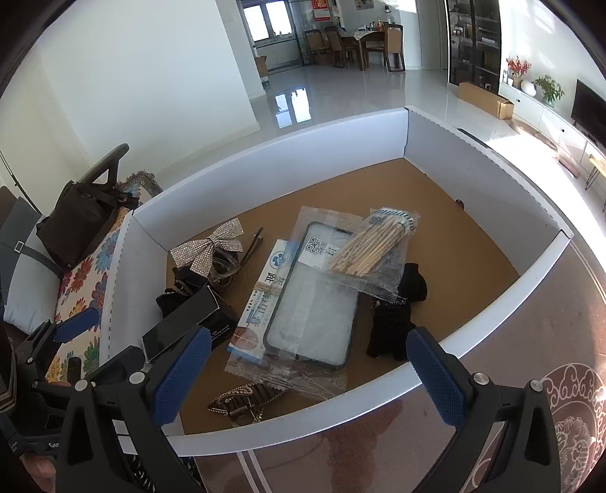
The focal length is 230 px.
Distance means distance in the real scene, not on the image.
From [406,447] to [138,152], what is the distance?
2.253 metres

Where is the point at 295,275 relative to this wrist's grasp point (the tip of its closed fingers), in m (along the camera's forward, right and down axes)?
(0.093, -0.013, -0.022)

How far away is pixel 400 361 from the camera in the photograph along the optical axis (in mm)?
190

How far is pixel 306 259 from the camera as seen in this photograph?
0.235 metres

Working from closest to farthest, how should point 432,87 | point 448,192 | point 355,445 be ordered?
point 355,445 < point 448,192 < point 432,87

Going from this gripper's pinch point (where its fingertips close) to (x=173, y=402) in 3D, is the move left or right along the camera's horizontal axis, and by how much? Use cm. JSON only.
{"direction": "left", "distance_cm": 5.0}

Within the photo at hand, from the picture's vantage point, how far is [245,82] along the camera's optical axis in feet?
7.874

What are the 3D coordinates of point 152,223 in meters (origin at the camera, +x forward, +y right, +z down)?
(0.291, -0.232, -0.056)

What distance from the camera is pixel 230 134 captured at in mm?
1692

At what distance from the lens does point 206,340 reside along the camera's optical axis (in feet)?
0.332

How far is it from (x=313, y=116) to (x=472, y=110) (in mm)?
1753

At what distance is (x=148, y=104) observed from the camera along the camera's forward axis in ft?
3.840

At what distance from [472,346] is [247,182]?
1.042 feet

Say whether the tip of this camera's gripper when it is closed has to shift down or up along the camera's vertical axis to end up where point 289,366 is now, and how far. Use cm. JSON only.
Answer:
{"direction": "down", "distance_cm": 4.8}

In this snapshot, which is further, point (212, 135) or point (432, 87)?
point (432, 87)

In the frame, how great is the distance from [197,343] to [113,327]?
16.4 centimetres

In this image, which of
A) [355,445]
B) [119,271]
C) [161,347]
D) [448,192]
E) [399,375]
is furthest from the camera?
[448,192]

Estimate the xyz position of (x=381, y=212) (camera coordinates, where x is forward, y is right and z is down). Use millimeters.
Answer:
(260, 88, -56)

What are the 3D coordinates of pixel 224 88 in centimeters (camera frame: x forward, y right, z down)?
(136.5, -64.6, -133.0)

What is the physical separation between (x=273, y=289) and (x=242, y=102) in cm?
188.9

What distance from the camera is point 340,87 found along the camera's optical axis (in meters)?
2.356

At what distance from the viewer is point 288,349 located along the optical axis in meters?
0.179

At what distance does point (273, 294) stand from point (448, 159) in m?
0.296

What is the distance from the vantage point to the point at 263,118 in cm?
200.3

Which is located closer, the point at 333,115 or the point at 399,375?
the point at 399,375

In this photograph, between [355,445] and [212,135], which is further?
[212,135]

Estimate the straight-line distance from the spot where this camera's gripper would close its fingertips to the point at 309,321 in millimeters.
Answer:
67
